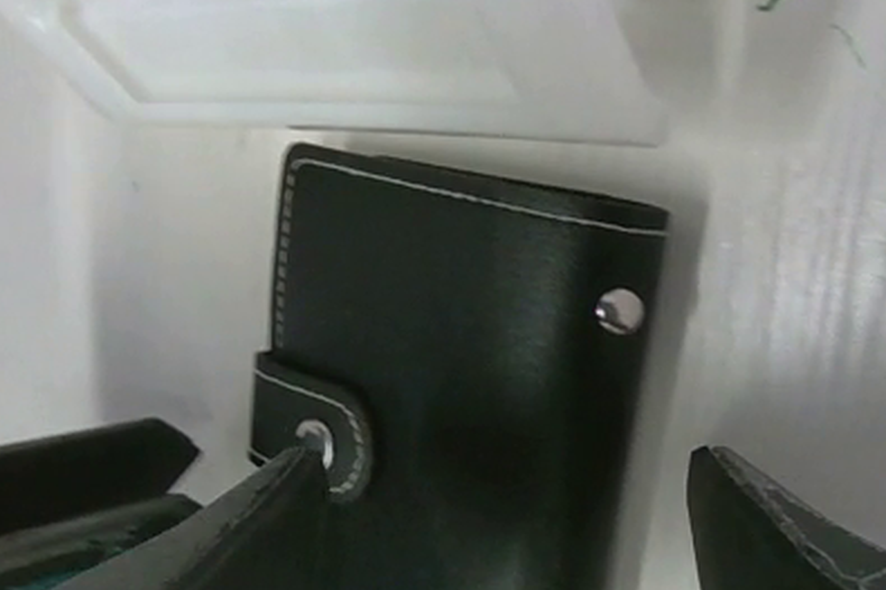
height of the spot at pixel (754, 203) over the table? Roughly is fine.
approx. 0 in
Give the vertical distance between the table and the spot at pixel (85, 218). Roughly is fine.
approx. 0 in
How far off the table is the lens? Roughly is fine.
approx. 5 in
